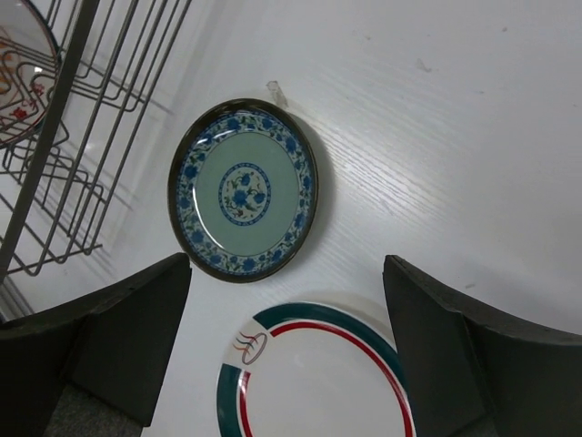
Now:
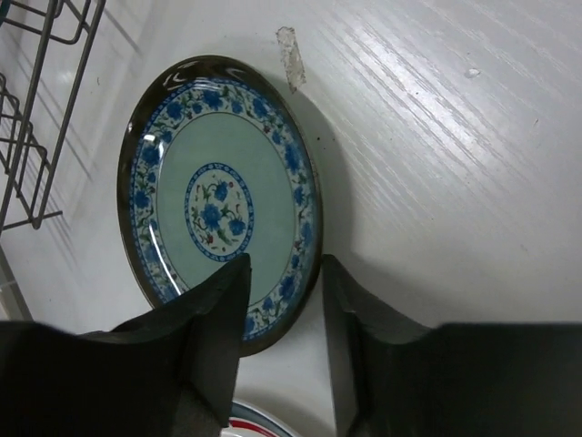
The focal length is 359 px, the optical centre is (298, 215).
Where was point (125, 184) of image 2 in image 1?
[173, 193]
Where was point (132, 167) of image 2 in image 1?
[177, 182]
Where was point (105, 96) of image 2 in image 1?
[144, 146]
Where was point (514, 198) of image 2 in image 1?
[404, 133]
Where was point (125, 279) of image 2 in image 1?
hidden
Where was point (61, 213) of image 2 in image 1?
[101, 245]
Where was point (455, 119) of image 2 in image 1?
[370, 105]
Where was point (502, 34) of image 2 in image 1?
[380, 65]
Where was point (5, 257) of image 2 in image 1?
[29, 311]
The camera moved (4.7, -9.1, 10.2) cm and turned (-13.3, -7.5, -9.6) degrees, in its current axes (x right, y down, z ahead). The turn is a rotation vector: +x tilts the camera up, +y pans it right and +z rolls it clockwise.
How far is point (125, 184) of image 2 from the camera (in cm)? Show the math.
In image 1: (173, 193)
Lens distortion: small
Corrected for the turn = (173, 193) rotated by (13.3, 7.5, 9.6) degrees = (231, 92)
Disparity in x = 231 − 125 = 106 px
Pixels from centre = 231 − 298 = -67 px
Depth = (focal length × move right − pixels from centre × move ahead) / disparity = (359 × 4.7 − (-67) × 10.2) / 106 = (1687.3 − (-683.4)) / 106 = 2370.7 / 106 = 22.4 cm
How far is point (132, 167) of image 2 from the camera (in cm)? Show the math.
In image 1: (177, 182)
Lens distortion: small
Corrected for the turn = (177, 182) rotated by (13.3, 7.5, 9.6) degrees = (237, 81)
Disparity in x = 237 − 132 = 105 px
Pixels from centre = 237 − 298 = -61 px
Depth = (focal length × move right − pixels from centre × move ahead) / disparity = (359 × 4.7 − (-61) × 10.2) / 105 = (1687.3 − (-622.2)) / 105 = 2309.5 / 105 = 22.0 cm
